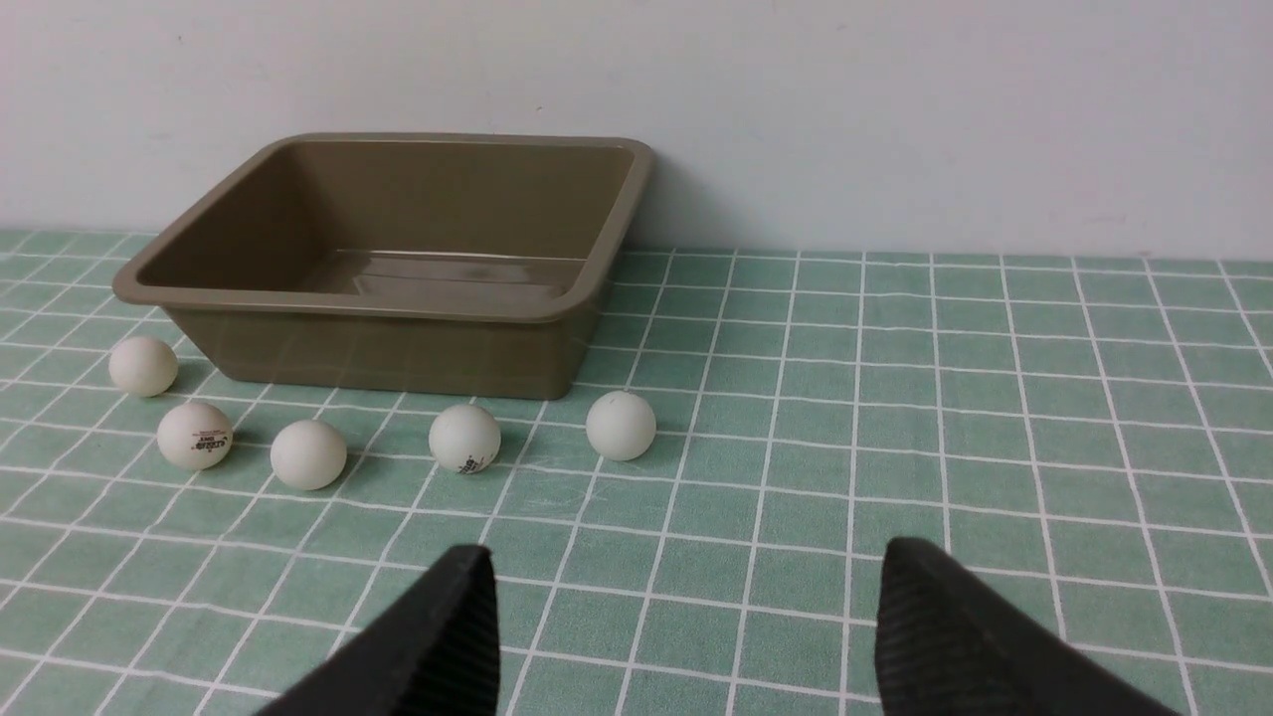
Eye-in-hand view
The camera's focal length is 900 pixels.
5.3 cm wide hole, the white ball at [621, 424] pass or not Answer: yes
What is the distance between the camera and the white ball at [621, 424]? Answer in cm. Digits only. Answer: 50.2
